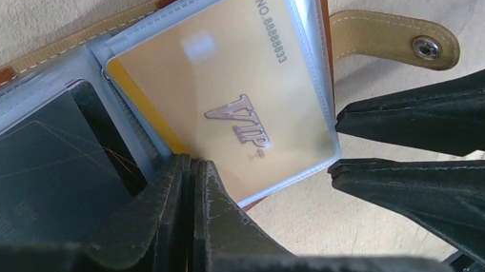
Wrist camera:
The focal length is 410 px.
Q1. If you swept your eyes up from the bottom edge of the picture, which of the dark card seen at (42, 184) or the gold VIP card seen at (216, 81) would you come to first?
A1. The dark card.

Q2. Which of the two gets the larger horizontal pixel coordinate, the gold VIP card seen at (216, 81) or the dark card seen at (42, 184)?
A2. The gold VIP card.

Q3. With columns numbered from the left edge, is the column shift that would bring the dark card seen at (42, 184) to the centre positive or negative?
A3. Positive.

